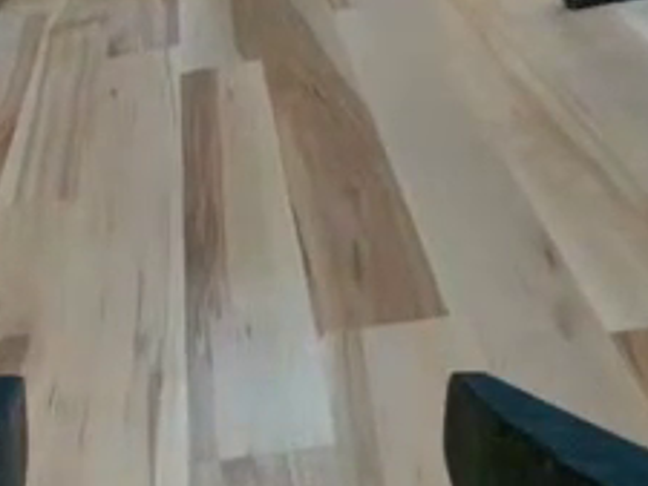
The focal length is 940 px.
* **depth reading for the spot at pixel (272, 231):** 373 mm
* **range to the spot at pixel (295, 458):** 274 mm
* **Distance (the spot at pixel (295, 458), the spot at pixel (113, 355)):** 82 mm
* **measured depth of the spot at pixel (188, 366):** 310 mm
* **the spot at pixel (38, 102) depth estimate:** 497 mm
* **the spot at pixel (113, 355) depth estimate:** 319 mm
